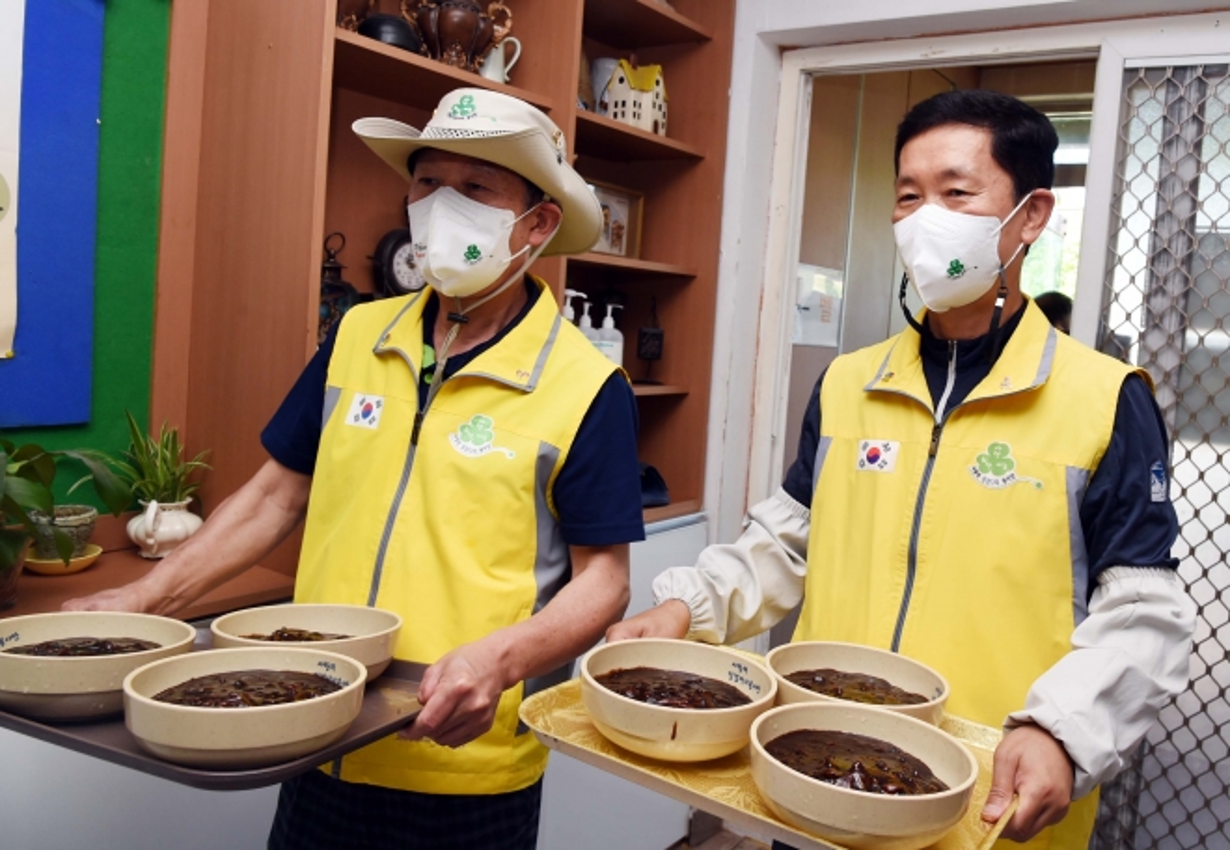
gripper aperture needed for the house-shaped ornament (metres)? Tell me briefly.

I'd put it at 0.12 m.

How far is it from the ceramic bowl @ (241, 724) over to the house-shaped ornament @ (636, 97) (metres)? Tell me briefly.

Roughly 1.67 m.

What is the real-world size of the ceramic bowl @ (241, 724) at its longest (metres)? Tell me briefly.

0.19 m or so.

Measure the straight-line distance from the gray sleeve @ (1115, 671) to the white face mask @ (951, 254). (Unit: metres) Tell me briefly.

Looks like 0.44 m.

